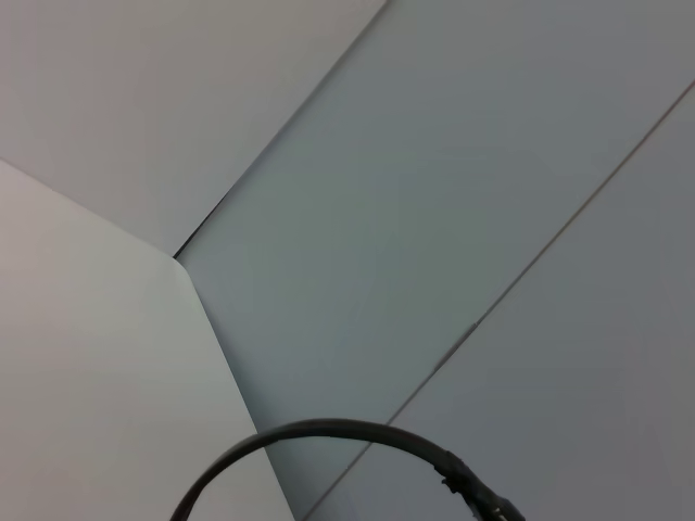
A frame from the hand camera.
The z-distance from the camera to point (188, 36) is 0.676 meters.
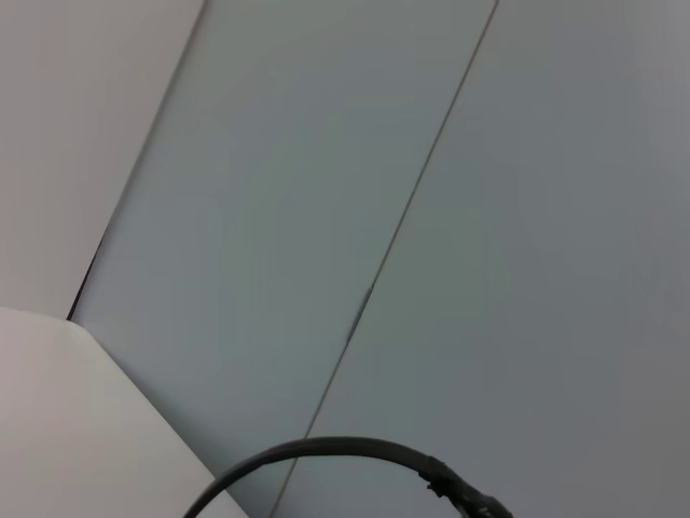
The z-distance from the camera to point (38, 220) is 0.715 meters.
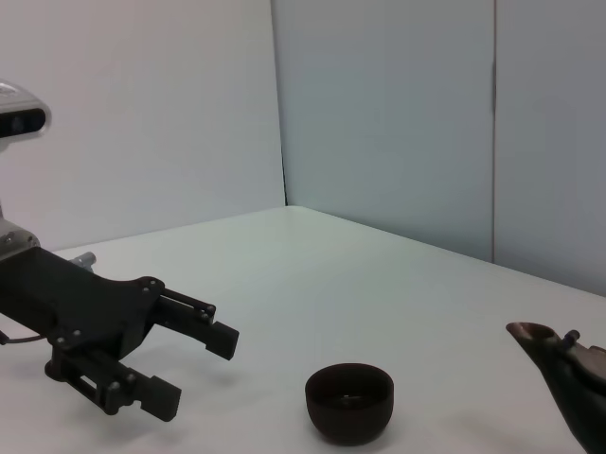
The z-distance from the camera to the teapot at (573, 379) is 0.238 meters.
